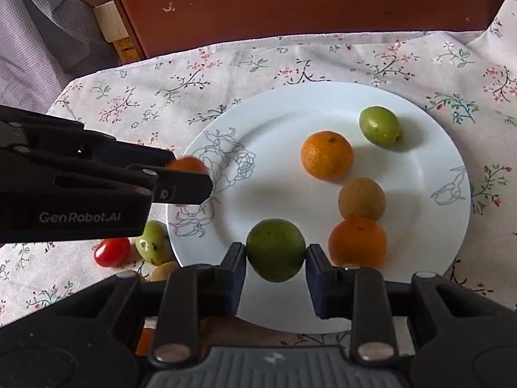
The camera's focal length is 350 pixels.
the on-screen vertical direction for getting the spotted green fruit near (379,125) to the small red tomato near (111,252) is down
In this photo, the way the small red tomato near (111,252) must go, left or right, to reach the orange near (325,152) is right.
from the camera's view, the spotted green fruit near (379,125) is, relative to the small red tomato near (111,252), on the right.
